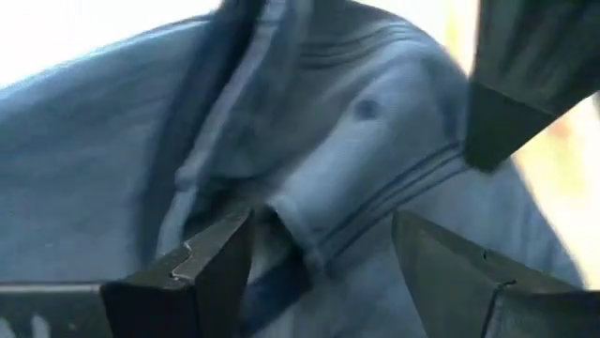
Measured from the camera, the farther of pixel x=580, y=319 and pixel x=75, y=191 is pixel x=75, y=191.
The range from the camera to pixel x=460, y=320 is 2.8 inches.
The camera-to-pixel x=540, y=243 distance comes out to 5.5 inches.
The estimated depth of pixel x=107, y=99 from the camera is 4.9 inches.
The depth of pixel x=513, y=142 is 4.2 inches.
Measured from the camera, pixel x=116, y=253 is 4.6 inches away.
